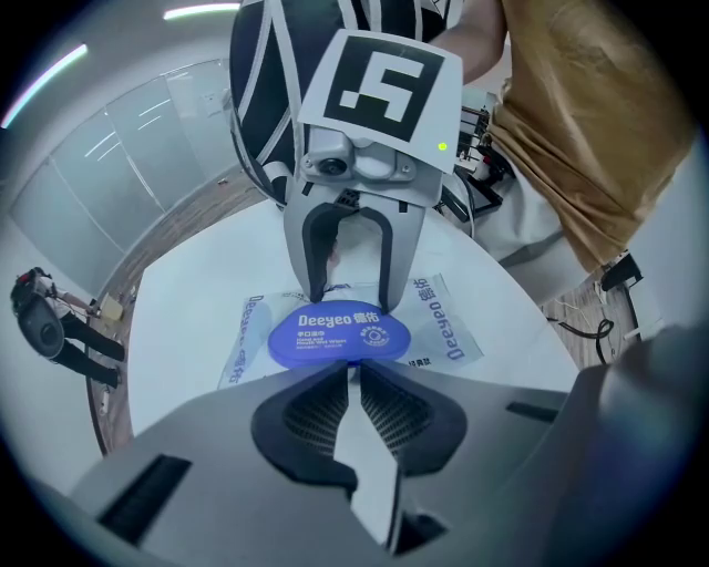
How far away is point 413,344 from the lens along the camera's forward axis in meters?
0.154

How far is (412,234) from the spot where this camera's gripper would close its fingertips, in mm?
98

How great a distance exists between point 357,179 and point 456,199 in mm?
215

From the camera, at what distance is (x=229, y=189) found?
211.1cm

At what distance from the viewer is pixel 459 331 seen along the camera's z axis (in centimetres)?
15.7

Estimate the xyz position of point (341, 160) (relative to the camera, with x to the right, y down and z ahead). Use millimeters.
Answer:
(-6, -71, 84)

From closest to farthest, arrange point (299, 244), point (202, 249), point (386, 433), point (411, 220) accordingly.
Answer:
point (386, 433), point (411, 220), point (299, 244), point (202, 249)

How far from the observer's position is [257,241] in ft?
0.784

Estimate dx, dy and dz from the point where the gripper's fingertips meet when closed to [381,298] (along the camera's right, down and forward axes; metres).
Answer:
(0.020, -0.036, 0.047)

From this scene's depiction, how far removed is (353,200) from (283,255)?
0.457 ft

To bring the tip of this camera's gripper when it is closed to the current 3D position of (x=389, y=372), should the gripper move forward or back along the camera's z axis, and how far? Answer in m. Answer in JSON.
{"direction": "back", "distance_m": 0.023}

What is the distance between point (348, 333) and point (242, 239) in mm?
237

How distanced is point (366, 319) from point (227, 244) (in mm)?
261

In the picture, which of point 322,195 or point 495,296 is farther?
point 495,296

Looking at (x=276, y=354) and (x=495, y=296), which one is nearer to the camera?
(x=276, y=354)

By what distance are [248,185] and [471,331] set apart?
2.970m

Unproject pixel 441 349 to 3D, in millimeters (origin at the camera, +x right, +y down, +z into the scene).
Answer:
(90, 70, 149)

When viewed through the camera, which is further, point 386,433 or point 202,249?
point 202,249

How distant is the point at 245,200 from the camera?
1882 millimetres

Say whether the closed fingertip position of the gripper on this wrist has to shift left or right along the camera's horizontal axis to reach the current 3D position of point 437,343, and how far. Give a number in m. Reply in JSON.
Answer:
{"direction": "right", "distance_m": 0.078}

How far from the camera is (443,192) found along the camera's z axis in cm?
24.3

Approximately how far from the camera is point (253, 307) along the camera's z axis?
185 millimetres

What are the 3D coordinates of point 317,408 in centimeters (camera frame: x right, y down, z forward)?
(-1.8, 6.4, 7.1)

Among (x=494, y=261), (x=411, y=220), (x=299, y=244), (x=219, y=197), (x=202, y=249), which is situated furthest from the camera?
(x=219, y=197)

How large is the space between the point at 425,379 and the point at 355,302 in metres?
0.112

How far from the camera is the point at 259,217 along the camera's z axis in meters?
0.269

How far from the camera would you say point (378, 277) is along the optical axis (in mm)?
200
